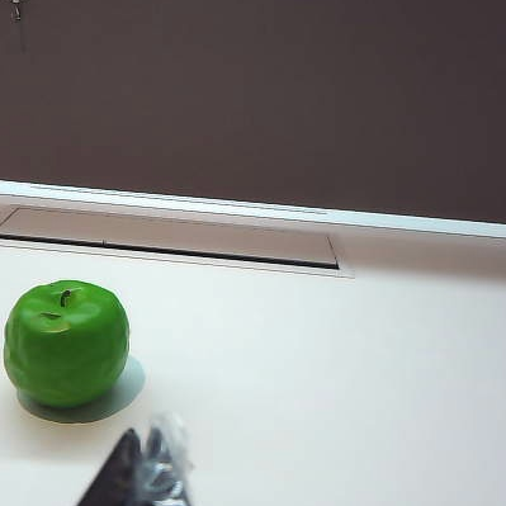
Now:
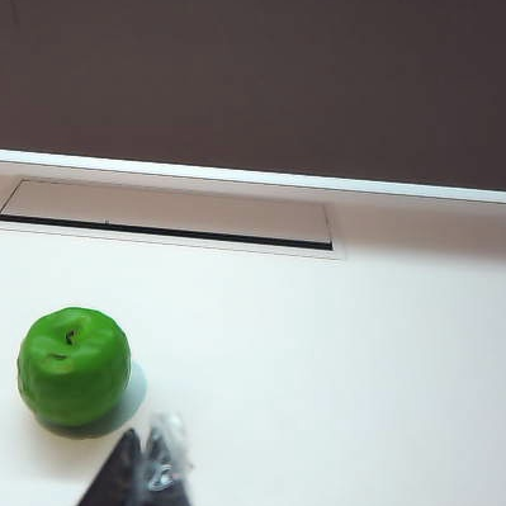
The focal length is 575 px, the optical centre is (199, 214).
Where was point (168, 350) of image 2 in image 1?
[169, 347]
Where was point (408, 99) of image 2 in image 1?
[407, 127]
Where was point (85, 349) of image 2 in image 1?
[81, 311]
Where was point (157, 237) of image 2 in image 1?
[157, 255]
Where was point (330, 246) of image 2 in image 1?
[337, 266]
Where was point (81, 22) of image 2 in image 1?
[87, 49]
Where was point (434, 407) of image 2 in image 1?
[464, 403]
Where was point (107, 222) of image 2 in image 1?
[104, 242]
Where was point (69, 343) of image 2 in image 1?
[63, 305]
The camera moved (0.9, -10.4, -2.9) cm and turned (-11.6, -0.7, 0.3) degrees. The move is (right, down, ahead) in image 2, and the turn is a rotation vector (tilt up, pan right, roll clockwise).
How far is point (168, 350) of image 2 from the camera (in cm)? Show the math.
Same point in image 1: (169, 347)
Lens distortion: small
With the camera's turn undone = (169, 347) rotated by (11.6, 0.7, -0.3) degrees = (177, 228)
Parallax in y = 228 - 350 = -122 px
Pixels from centre = 228 - 214 = 14 px
Depth = (focal length * move down - pixels from centre * move ahead) / parallax = (575 * (-10.4) - 14 * (-2.9)) / (-122) = (-5980 - (-40.6)) / (-122) = -5939.4 / (-122) = 48.7 cm
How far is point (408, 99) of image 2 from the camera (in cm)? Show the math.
Same point in image 1: (407, 127)
Lens distortion: small
With the camera's turn undone = (407, 127) rotated by (11.6, 0.7, -0.3) degrees = (426, 0)
Parallax in y = 0 - 99 = -99 px
Pixels from centre = 0 - 214 = -214 px
Depth = (focal length * move down - pixels from centre * move ahead) / parallax = (575 * (-10.4) - (-214) * (-2.9)) / (-99) = (-5980 - 620.6) / (-99) = -6600.6 / (-99) = 66.7 cm
